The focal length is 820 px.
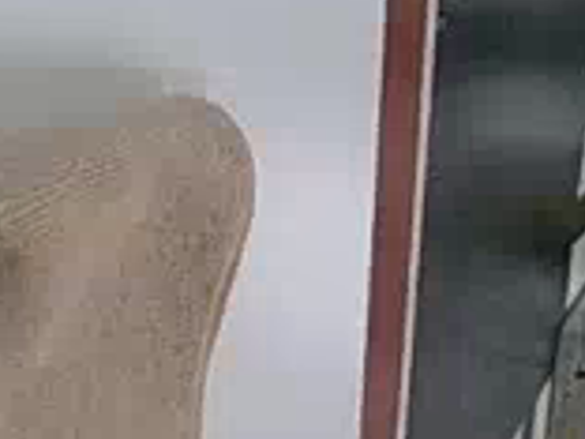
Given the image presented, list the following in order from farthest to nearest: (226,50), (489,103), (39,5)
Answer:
(489,103) > (226,50) > (39,5)

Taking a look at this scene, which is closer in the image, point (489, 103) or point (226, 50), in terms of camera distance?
point (226, 50)

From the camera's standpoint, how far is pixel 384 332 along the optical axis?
303.4 cm

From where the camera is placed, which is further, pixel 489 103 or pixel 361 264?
pixel 489 103

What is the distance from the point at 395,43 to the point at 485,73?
113.9cm

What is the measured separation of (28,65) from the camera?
27.3 centimetres

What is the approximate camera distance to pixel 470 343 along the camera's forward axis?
13.681 ft

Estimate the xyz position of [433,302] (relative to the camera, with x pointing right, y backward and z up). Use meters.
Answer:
(0.591, -3.498, -0.350)

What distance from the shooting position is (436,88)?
3.183 m

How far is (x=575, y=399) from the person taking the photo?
7.399m

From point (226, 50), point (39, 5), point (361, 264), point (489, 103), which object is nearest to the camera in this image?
point (39, 5)

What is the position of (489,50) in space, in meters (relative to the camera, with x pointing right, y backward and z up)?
(0.885, -3.731, 0.766)

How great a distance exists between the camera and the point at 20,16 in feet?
0.875

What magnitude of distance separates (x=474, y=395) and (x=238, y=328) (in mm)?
4151

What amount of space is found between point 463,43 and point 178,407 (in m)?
3.229

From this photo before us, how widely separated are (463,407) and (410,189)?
1595 millimetres

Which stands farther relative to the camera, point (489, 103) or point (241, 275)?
point (489, 103)

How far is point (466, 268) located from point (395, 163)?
3.862ft

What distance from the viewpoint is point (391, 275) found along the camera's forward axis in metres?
3.024

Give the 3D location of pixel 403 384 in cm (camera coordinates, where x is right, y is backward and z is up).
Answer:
(43.9, -330.3, -66.3)

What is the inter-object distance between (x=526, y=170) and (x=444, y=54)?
1.724 metres

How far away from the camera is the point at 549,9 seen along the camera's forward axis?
472.8 cm

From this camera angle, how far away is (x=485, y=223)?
13.449ft
